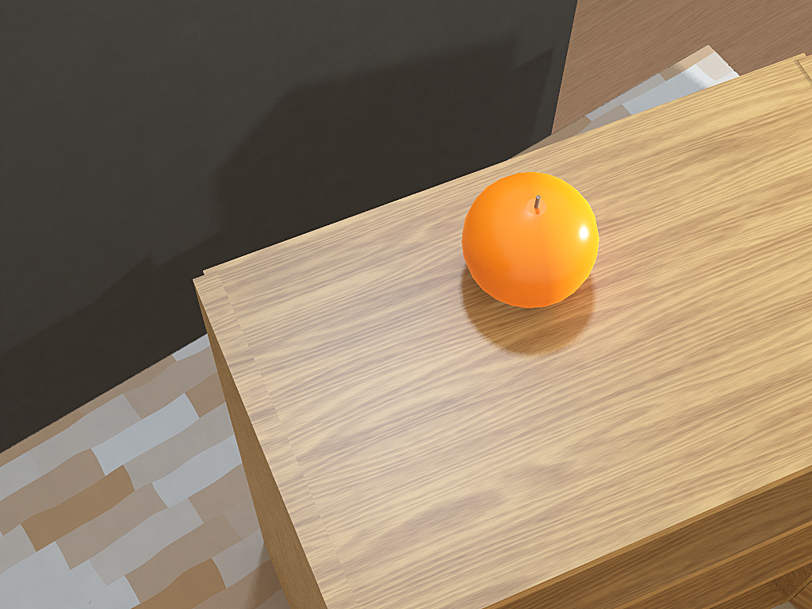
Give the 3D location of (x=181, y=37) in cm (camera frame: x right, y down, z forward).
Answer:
(-22.9, -27.2, 132.1)

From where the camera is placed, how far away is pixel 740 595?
120.0cm

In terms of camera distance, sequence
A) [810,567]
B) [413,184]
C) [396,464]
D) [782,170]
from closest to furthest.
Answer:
[396,464] < [782,170] < [810,567] < [413,184]

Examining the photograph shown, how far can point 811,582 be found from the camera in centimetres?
114.9

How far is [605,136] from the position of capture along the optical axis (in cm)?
82.6

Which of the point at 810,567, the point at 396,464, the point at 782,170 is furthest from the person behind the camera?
the point at 810,567

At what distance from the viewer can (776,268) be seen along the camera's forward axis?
2.569ft

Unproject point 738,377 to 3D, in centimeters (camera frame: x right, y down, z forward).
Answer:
(19.2, 4.2, 74.9)

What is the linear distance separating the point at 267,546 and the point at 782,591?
0.47 meters

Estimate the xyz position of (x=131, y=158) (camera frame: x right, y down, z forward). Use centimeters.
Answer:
(-30.2, -16.1, 142.7)

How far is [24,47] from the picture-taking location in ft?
3.94

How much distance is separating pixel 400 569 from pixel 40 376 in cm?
108.3

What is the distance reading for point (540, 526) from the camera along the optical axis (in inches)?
27.78

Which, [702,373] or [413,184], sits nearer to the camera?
[702,373]

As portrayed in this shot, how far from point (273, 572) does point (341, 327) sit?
52.4 cm

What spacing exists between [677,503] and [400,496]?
15.2cm

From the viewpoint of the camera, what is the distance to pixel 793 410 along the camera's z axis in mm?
740

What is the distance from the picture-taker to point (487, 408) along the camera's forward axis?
73.8 cm

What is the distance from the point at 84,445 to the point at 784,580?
67.7 centimetres

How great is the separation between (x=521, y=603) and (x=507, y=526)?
169 millimetres

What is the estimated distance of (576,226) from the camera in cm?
71.7

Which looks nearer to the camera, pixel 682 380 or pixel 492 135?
pixel 682 380

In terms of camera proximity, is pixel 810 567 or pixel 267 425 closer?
pixel 267 425
